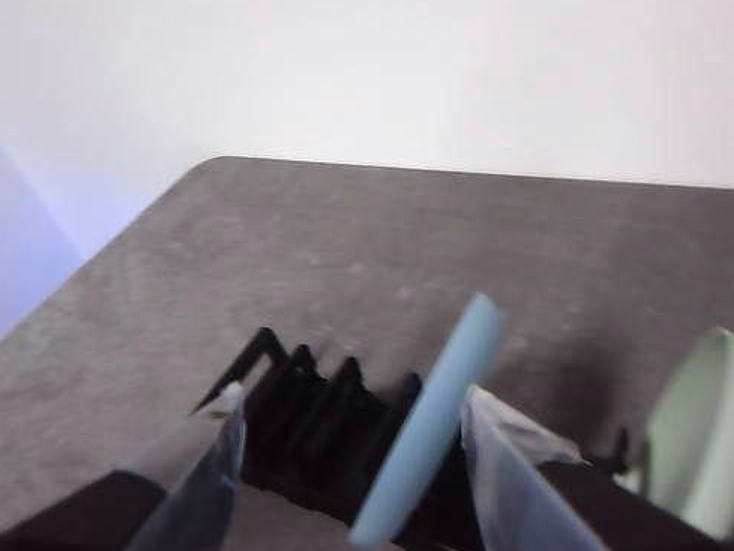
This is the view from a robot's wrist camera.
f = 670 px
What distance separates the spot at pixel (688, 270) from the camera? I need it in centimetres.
That's 64.4 cm.
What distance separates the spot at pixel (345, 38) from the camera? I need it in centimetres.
That's 83.0 cm.
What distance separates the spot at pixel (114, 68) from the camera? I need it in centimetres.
That's 108.3 cm.
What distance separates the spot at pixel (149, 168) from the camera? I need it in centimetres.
That's 123.9 cm.
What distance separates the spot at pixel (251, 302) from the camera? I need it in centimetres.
That's 79.8 cm.
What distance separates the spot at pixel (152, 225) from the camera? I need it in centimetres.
That's 100.0 cm.
